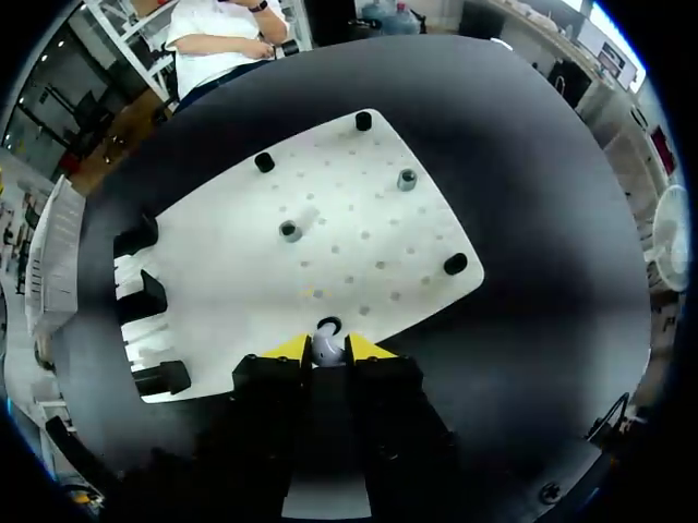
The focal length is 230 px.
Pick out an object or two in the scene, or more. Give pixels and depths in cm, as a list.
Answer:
- small earbud (325, 344): 10.2 cm

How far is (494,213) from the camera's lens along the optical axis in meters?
0.14

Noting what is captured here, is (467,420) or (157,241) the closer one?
(467,420)

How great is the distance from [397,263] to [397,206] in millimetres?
36

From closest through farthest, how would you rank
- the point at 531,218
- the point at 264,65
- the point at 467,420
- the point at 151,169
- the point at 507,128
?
the point at 467,420, the point at 531,218, the point at 507,128, the point at 151,169, the point at 264,65

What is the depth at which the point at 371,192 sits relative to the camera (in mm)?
144

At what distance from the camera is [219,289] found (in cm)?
14.0

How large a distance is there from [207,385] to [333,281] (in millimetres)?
117

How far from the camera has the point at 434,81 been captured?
0.18m

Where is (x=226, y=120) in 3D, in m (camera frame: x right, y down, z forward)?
(-0.115, -0.140, 0.193)

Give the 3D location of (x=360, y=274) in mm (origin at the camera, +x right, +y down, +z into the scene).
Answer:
(14, 12, 132)

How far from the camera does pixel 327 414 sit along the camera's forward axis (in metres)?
0.12

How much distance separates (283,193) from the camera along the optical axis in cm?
15.2

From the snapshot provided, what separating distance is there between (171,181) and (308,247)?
16.9cm

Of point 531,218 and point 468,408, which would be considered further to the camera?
point 531,218

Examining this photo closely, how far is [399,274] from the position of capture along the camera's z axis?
13.0 centimetres

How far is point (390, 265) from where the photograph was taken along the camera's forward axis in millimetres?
132

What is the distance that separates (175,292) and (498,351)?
23.4 centimetres
